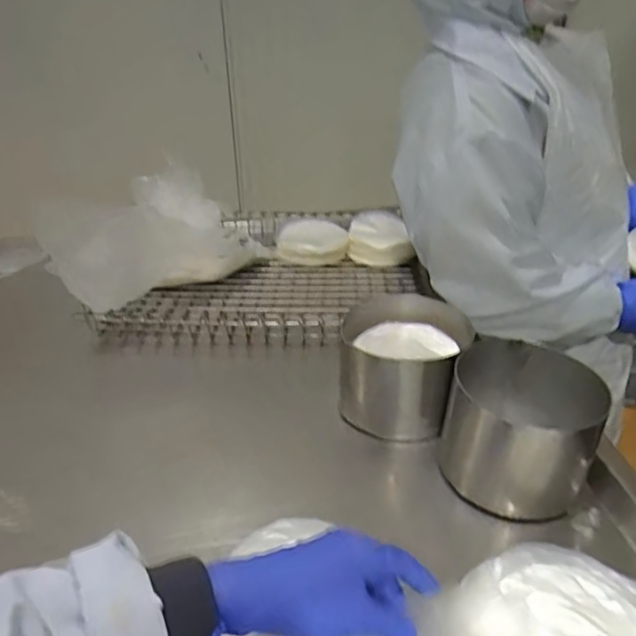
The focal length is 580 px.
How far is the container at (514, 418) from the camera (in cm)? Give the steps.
Edges: (545, 348), (501, 518)
True span ≈ 17.3 cm
Span in pixels = √((545 − 501)² + (518 − 348)²) = 176 px
Depth = focal length × true span / span in pixels = 580 × 17.3 / 176 = 57.0 cm
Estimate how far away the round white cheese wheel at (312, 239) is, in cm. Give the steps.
Edges: (276, 240), (349, 243)
True span ≈ 13.5 cm
Span in pixels = √((349 − 276)² + (243 − 240)²) = 73 px
Depth = focal length × true span / span in pixels = 580 × 13.5 / 73 = 107.3 cm
